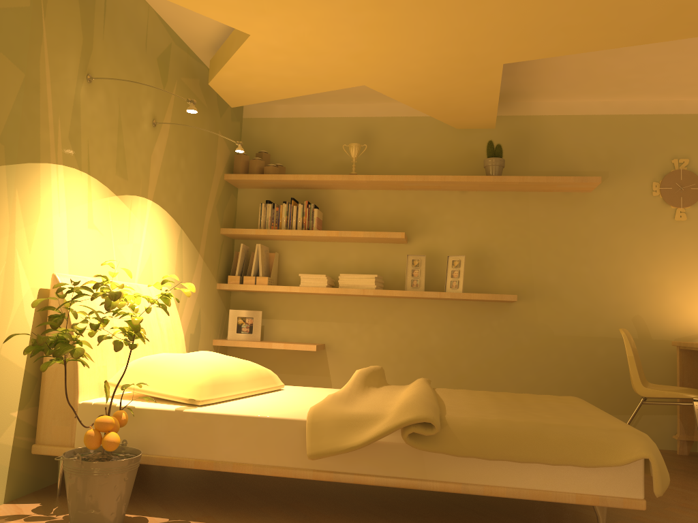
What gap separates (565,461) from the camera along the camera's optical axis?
2.02 metres

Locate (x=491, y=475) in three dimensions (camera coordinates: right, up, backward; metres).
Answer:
(0.50, -0.75, -2.10)

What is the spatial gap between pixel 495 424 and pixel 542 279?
2.35m

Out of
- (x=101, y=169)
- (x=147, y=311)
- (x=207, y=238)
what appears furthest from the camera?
(x=207, y=238)

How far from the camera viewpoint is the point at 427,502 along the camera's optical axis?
8.42ft

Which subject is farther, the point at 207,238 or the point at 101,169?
the point at 207,238

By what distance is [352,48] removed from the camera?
312cm

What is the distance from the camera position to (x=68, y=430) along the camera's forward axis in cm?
239

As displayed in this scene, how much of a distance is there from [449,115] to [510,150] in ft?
2.06

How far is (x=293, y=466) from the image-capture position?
87.3 inches

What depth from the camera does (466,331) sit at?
4301 mm

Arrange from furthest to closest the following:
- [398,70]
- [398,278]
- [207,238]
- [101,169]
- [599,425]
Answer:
1. [398,278]
2. [207,238]
3. [398,70]
4. [101,169]
5. [599,425]

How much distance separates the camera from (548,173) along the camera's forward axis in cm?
433

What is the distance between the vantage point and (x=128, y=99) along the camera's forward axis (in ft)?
10.1

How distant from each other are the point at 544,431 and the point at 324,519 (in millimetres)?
890

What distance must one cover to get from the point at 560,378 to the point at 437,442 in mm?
2396

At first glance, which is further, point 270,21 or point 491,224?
point 491,224

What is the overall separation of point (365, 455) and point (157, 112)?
2.26 m

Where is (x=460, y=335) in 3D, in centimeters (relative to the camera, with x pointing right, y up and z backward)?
(79, -53, -431)

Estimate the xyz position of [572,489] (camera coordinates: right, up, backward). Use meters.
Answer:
(0.76, -0.78, -2.06)

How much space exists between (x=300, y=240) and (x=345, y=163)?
2.22 feet

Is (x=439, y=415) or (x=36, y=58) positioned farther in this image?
(x=36, y=58)

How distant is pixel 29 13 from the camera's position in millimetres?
2350
